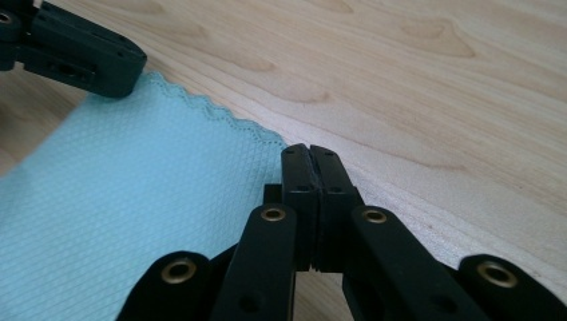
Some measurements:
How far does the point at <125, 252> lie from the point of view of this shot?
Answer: The depth is 111 millimetres.
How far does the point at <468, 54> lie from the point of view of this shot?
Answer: The depth is 144 millimetres.
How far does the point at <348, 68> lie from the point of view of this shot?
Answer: The depth is 145 millimetres.
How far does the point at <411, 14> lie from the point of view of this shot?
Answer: The depth is 158 millimetres.
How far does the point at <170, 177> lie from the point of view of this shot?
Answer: The depth is 126 millimetres.
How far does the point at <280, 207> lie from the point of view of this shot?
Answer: The depth is 73 millimetres.
